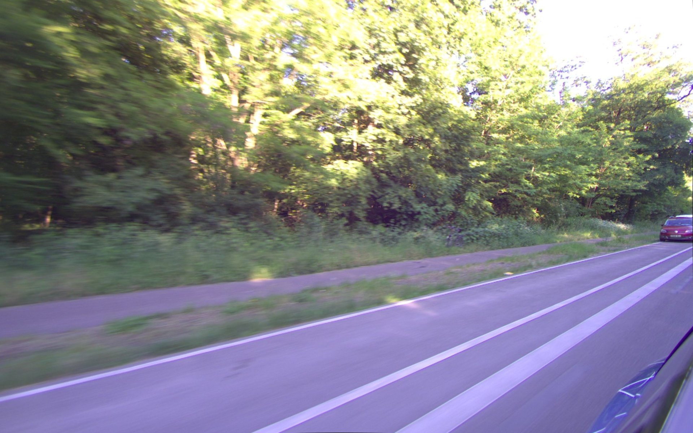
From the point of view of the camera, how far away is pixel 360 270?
1020 centimetres

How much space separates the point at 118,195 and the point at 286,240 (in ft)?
15.5

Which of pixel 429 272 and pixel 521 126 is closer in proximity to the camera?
pixel 429 272

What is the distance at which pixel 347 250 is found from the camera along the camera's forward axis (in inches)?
468

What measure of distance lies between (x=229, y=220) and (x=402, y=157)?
7.75 meters

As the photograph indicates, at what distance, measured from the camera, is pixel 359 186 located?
47.3ft

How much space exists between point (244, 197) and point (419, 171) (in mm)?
7570

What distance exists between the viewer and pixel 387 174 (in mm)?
15300

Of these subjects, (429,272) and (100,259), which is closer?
(100,259)

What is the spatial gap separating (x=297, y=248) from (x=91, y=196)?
16.9 feet

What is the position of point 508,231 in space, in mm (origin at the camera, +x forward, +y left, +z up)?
(18757, -8743, -940)

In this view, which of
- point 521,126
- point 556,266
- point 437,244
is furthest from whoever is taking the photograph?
point 521,126

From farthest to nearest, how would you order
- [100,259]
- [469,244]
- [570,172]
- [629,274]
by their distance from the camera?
[570,172]
[469,244]
[629,274]
[100,259]

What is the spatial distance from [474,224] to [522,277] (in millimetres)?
10210

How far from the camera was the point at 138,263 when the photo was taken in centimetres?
751

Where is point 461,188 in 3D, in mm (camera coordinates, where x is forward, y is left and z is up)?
(17381, -5819, 1120)

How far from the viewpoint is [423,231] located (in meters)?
15.1

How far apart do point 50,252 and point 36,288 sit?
1.41 m

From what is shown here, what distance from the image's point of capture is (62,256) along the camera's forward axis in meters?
7.39

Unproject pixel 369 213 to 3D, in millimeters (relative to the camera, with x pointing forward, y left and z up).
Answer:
(17824, -1379, -51)

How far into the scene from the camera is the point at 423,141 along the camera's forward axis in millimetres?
16146

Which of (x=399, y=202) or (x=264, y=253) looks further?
(x=399, y=202)

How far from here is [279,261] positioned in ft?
31.3
